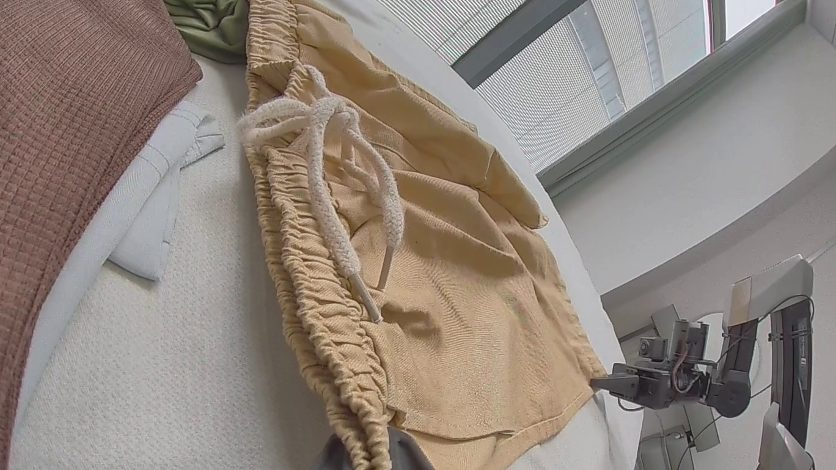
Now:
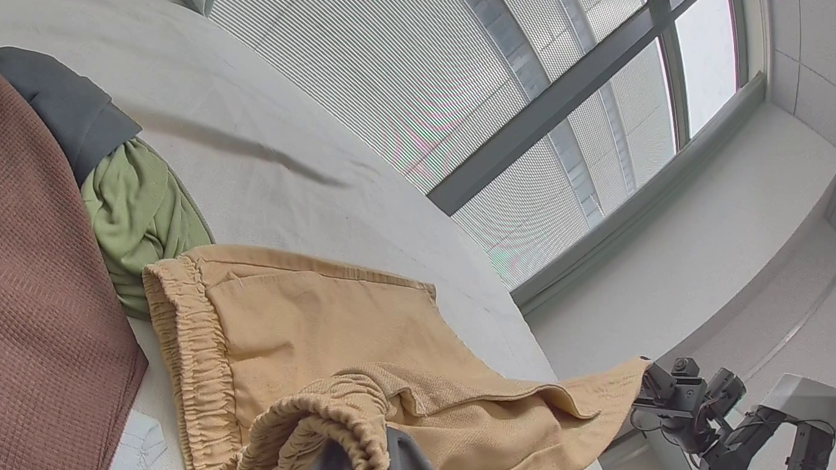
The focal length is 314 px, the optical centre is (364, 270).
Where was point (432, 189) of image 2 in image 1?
[455, 60]
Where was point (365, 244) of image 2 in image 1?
[399, 70]
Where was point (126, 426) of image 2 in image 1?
[179, 104]
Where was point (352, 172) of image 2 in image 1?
[376, 18]
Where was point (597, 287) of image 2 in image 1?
[621, 177]
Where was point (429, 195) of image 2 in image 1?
[451, 66]
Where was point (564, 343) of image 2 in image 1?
[585, 231]
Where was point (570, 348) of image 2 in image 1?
[590, 237]
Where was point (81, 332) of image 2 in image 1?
[136, 18]
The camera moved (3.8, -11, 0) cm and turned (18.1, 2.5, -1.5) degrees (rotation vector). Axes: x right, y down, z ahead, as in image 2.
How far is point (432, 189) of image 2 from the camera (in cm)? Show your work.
In image 1: (455, 60)
Lens distortion: too large to triangulate
Depth ≈ 142.7 cm
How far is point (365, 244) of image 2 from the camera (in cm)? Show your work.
In image 1: (399, 70)
Lens distortion: too large to triangulate
Depth ≈ 49.6 cm
